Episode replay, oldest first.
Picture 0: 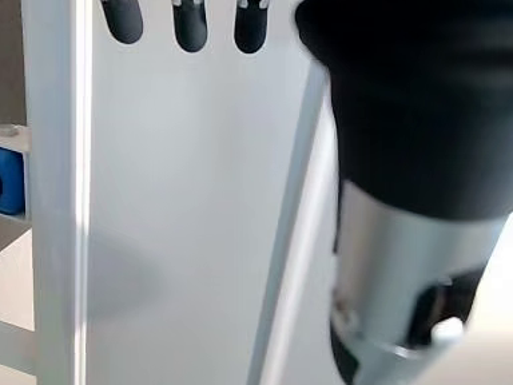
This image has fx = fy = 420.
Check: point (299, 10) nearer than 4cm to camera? No
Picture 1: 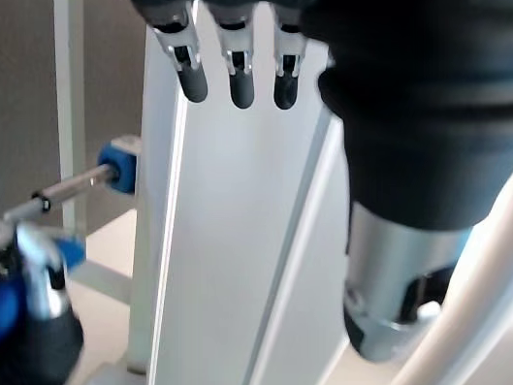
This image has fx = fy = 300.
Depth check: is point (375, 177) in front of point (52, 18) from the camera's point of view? Yes
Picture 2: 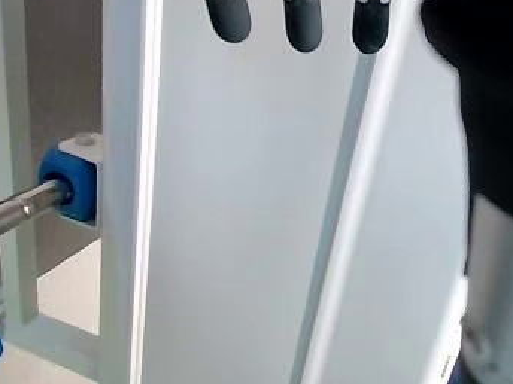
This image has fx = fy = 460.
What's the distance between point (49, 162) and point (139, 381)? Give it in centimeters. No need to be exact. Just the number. 19
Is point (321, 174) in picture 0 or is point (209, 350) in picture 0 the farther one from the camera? point (209, 350) in picture 0
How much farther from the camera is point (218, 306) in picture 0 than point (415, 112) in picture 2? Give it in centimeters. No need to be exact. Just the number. 4
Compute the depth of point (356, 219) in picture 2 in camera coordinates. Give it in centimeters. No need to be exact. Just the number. 25
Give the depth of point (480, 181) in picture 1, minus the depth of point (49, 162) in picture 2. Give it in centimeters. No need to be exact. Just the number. -37
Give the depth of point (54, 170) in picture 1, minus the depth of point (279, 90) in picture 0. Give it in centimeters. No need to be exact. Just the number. 38
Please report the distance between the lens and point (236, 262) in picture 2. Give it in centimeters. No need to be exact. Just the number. 31
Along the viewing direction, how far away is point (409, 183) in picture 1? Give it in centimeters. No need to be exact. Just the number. 6
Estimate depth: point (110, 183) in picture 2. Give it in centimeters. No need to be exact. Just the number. 36
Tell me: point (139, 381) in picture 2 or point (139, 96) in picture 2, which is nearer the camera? point (139, 96) in picture 2
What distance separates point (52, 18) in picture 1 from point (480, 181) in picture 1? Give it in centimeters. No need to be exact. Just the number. 66
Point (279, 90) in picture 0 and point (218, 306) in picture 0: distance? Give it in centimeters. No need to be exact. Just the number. 14
